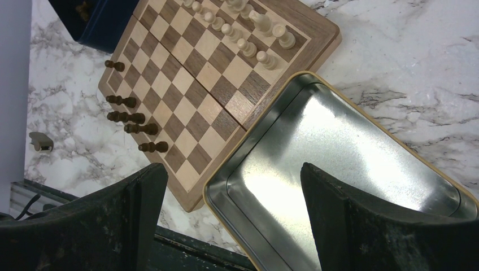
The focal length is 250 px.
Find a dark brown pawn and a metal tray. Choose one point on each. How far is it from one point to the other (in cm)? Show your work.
Dark brown pawn: pixel (150, 147), depth ≈ 32.7 cm
Metal tray: pixel (314, 130), depth ≈ 27.1 cm
Difference in the image plane ≈ 20.4 cm
Depth difference = 32.7 − 27.1 = 5.6 cm
Straight-line distance = √(difference in the image plane² + depth difference²) = √(20.4² + 5.6²) = 21.2 cm
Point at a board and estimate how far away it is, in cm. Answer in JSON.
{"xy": [203, 88], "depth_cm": 31.8}
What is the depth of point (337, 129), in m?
0.259
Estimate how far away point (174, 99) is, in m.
0.343
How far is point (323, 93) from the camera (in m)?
0.265
